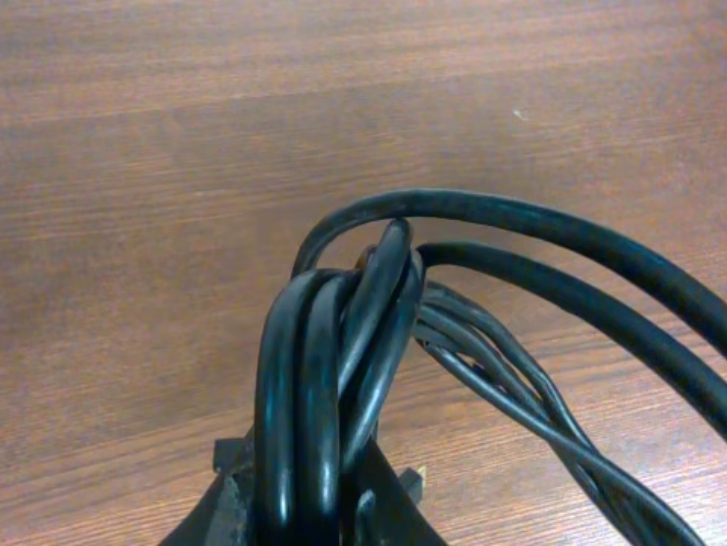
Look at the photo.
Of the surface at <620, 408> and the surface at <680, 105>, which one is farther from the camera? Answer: Looks like the surface at <680, 105>.
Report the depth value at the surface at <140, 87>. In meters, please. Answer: Around 0.38 m.
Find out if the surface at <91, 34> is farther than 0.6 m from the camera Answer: No
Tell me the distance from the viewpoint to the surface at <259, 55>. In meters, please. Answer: 0.41 m or so.
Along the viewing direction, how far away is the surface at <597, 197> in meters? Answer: 0.41 m or so.
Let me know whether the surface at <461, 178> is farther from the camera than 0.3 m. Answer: Yes
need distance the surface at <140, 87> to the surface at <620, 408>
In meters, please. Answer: Around 0.42 m, point to point.
